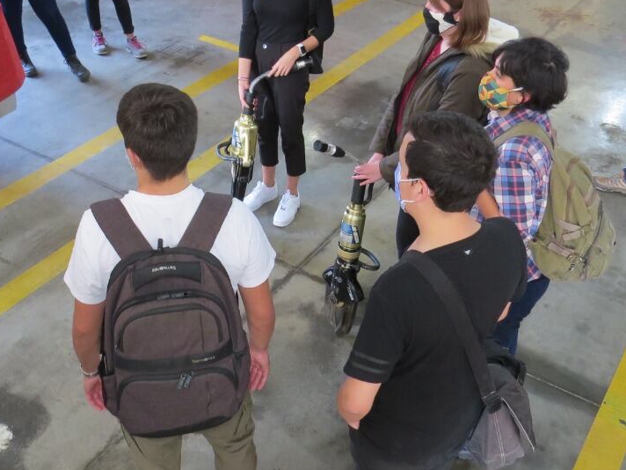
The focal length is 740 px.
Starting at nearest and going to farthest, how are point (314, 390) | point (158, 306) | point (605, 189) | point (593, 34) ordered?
point (158, 306) → point (314, 390) → point (605, 189) → point (593, 34)

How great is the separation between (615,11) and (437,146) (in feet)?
24.5

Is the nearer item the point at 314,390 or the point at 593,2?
the point at 314,390

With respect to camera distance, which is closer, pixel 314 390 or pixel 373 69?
pixel 314 390

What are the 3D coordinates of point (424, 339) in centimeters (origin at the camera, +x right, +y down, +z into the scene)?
(28, 26, 195)

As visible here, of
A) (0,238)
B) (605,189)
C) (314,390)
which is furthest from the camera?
(605,189)

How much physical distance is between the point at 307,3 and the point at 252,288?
225cm

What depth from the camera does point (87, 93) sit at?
19.6 ft

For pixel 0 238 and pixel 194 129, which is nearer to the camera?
pixel 194 129

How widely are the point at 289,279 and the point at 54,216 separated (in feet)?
5.24

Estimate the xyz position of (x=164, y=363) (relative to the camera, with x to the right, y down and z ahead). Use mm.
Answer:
(-401, 347, 1994)

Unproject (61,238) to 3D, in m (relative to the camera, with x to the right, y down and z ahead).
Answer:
(-1.55, 0.02, 4.45)

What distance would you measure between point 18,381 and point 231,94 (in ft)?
10.9

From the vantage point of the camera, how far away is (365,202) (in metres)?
3.55

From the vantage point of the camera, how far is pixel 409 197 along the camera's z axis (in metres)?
2.02

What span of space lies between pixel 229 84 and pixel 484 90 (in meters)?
3.79

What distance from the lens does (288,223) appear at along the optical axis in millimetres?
4708

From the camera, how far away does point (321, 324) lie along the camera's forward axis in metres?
4.02

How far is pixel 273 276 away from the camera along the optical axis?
14.2 ft

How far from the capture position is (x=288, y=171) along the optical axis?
15.2 ft

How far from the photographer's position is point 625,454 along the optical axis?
3.55 metres

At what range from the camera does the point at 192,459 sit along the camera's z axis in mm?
3260

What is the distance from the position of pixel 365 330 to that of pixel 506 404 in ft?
2.07
